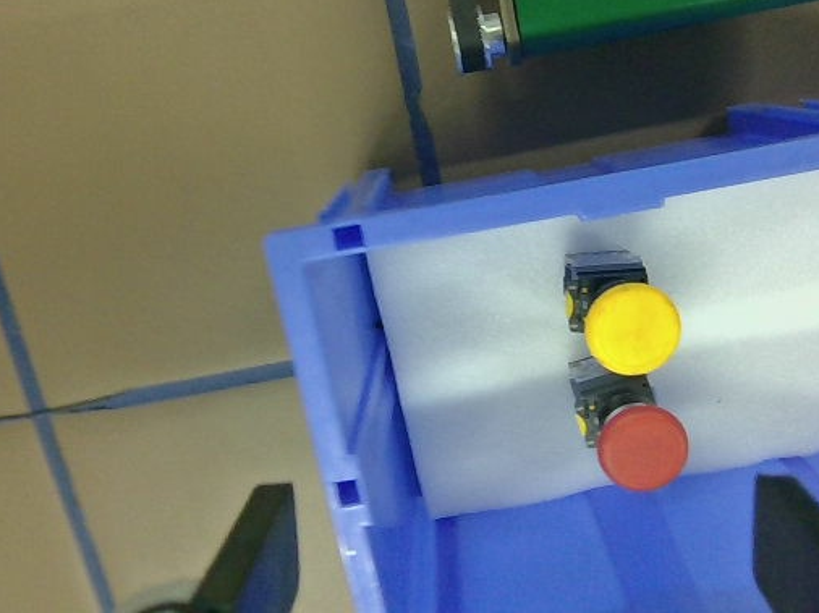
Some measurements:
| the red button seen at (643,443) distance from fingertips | 165 millimeters |
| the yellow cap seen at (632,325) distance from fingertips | 149 millimeters |
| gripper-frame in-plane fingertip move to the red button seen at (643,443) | right by 61 millimeters and down by 49 millimeters |
